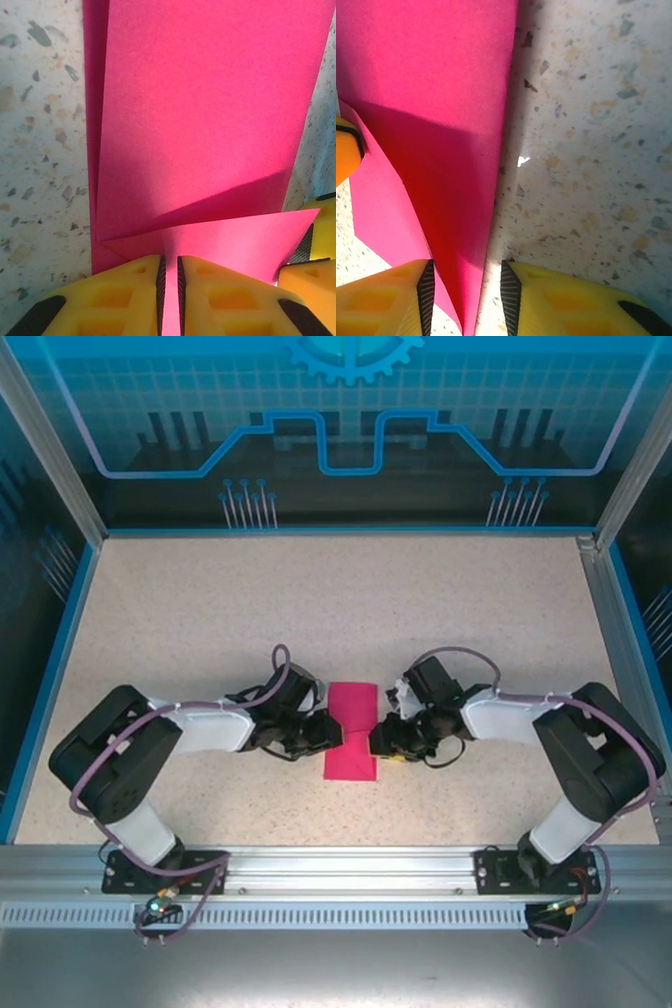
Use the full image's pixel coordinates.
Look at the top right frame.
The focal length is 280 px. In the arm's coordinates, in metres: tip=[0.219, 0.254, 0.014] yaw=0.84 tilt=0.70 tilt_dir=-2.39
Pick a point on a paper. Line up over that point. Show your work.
Paper: at (442, 105)
Going straight down, the gripper lands at: (481, 261)
Offset right in the picture ~ -0.013 m
Offset up in the picture ~ 0.054 m
Picture right, in the arm's axes = (cos(yaw), sin(yaw)) = (cos(0.84), sin(0.84)) = (0.667, 0.745)
Picture up, in the arm's axes = (-sin(yaw), cos(yaw)) = (-0.745, 0.667)
Move = offset right * picture right + offset up * picture up = -0.013 * (0.667, 0.745) + 0.054 * (-0.745, 0.667) = (-0.049, 0.026) m
Goal = tip + move = (0.219, 0.254) + (-0.049, 0.026) = (0.170, 0.280) m
Length of the move = sqrt((-0.049)**2 + 0.026**2) = 0.055 m
Lined up before moving (within 0.02 m)? 0.055 >= 0.02, so no
